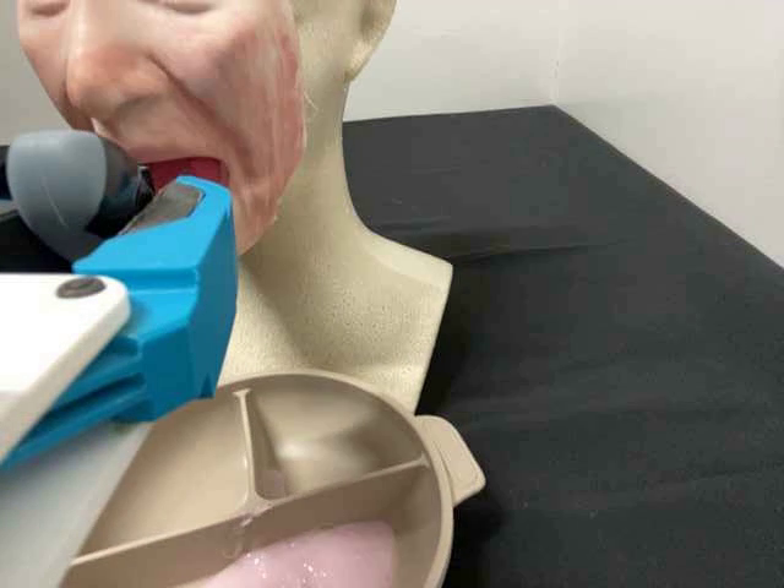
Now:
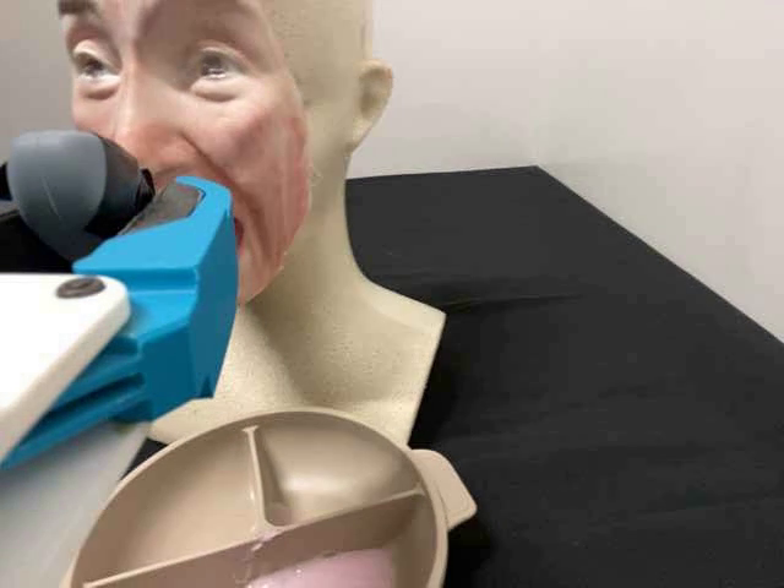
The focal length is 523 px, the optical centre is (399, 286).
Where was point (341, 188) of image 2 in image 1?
[339, 124]
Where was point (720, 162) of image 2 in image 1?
[762, 99]
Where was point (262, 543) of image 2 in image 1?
[252, 518]
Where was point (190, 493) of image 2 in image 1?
[181, 457]
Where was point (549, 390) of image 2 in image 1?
[565, 349]
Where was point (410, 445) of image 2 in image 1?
[417, 411]
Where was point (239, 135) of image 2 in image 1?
[219, 55]
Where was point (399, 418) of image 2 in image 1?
[407, 380]
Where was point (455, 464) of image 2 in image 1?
[463, 433]
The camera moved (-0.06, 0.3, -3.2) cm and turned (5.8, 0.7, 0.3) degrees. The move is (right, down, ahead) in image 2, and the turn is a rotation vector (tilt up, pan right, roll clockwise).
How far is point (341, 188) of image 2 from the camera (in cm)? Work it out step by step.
In image 1: (339, 124)
Lens distortion: small
With the camera's turn undone = (339, 124) rotated by (-5.8, -0.7, -0.3) degrees = (333, 181)
Parallax in x = 333 - 341 = -8 px, too small to triangulate
Depth ≈ 33.8 cm
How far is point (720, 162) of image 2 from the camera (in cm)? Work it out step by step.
In image 1: (762, 99)
Lens distortion: too large to triangulate
Depth ≈ 53.0 cm
